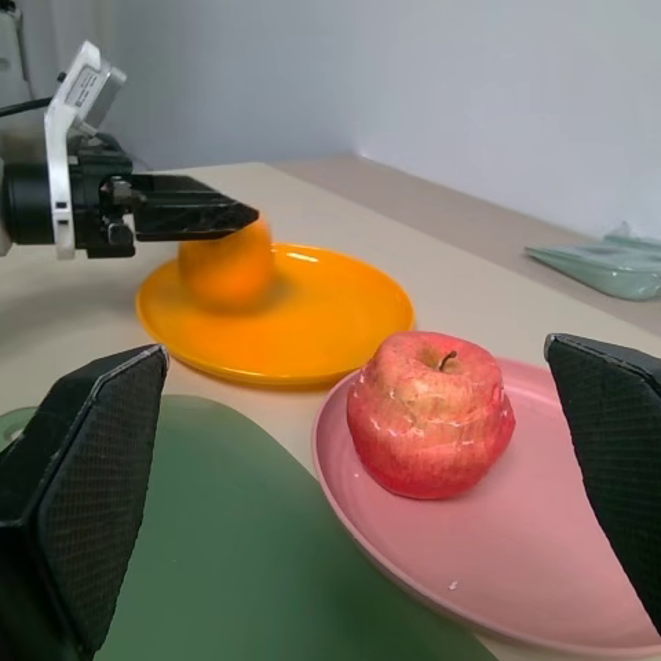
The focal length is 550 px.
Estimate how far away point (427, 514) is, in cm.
24.7
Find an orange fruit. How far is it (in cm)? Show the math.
Location: (226, 269)
Endpoints: (185, 287), (276, 256)
Apparent span = sqrt((276 - 185)**2 + (287 - 256)**2) = 96 px
Actual span ~ 7.1 cm
Depth = focal length * actual span / apparent span = 550 * 7.1 / 96 = 40.7 cm
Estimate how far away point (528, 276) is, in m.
0.537
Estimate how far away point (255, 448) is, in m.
0.285
